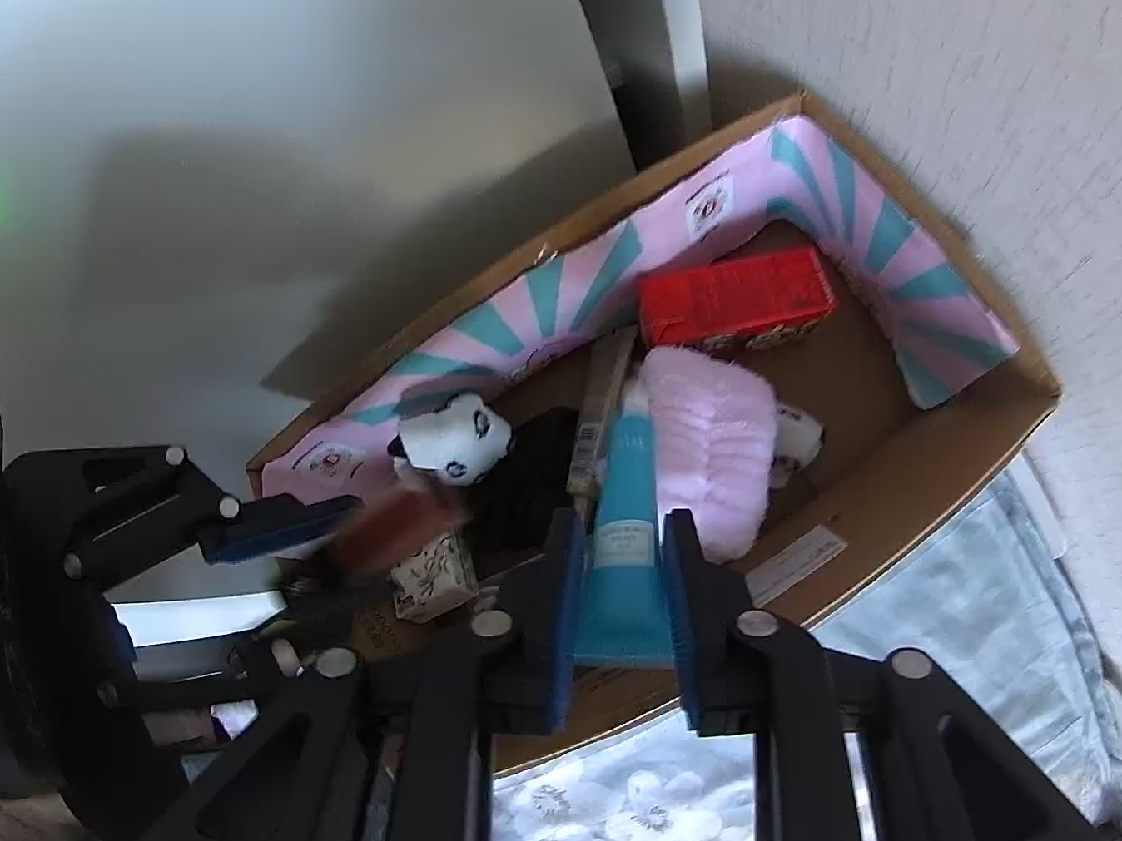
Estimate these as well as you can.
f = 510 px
Tell me if the red carton would slide into a 2 cm opening without touching the sides.
[A] No [B] Yes
=> [A] No
distance the open cardboard box at (936,462) and the pale blue floral bedsheet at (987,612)
[A] 12.5 cm [B] 3.1 cm [C] 6.2 cm [D] 25.4 cm
=> [A] 12.5 cm
Now determine: the open cardboard box or the red carton, which is farther from the camera?
[A] the red carton [B] the open cardboard box
=> [A] the red carton
Which object, the pink fluffy cloth or the small panda plush, has more distance to the camera?
[A] the pink fluffy cloth [B] the small panda plush
=> [B] the small panda plush
